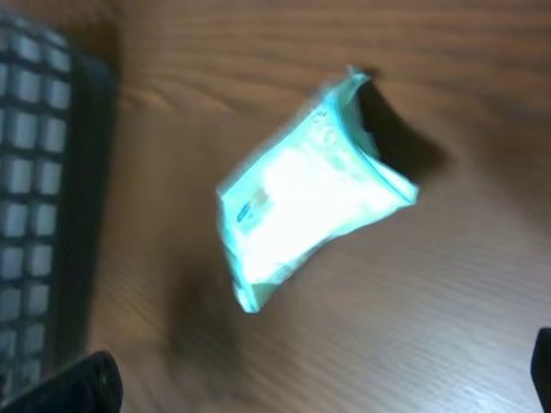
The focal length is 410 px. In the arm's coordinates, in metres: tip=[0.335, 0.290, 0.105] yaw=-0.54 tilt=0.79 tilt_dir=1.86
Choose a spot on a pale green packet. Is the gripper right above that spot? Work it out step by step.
Pale green packet: at (312, 188)
Where the gripper would land: (464, 317)
Offset right in the picture ≈ -0.061 m
Offset up in the picture ≈ 0.060 m
Picture right, in the arm's axes = (cos(yaw), sin(yaw)) = (cos(-0.54), sin(-0.54)) = (0.858, -0.514)
Picture up, in the arm's axes = (-sin(yaw), cos(yaw)) = (0.514, 0.858)
Move = offset right × picture right + offset up × picture up = -0.061 × (0.858, -0.514) + 0.060 × (0.514, 0.858) = (-0.021, 0.083) m
Target = tip + move = (0.335, 0.290) + (-0.021, 0.083) = (0.314, 0.373) m
Length of the move = √((-0.021)² + 0.083²) = 0.086 m
Lined up (within 0.02 m)? 0.086 ≥ 0.02, so no
